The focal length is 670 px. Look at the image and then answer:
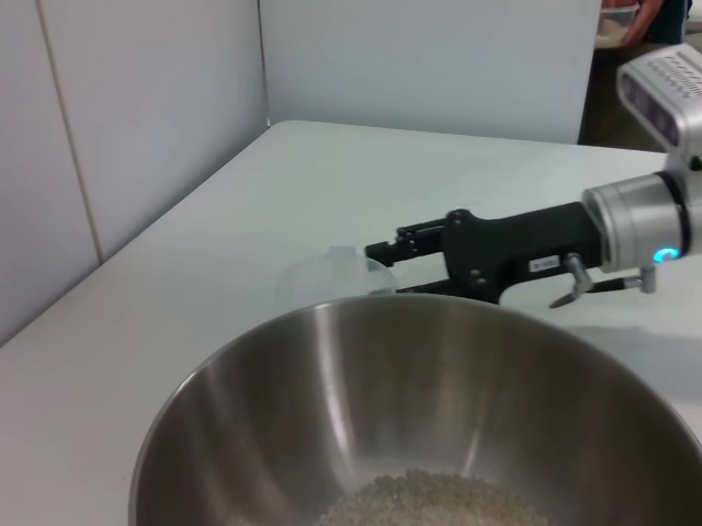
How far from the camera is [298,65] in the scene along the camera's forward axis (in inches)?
32.26

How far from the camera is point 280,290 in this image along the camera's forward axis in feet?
1.692

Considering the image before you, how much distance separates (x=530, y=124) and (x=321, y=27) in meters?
0.266

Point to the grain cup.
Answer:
(335,273)

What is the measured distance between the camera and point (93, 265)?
1.820ft

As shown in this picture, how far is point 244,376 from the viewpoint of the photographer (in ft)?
1.046

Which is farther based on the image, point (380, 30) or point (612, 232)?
point (380, 30)

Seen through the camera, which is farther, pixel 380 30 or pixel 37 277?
pixel 380 30

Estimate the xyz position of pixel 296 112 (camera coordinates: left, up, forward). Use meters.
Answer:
(0.060, 0.196, 0.854)

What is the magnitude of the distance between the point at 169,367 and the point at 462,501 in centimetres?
21.0

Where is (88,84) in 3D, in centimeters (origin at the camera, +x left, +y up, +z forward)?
(19.6, 13.9, 51.7)

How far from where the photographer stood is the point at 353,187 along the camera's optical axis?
0.671 metres

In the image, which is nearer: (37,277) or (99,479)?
(99,479)

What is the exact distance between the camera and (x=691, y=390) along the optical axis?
16.24 inches

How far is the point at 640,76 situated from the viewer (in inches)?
14.67

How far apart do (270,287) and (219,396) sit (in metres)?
0.219

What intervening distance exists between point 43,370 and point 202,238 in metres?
0.188

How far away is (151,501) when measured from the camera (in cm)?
25.0
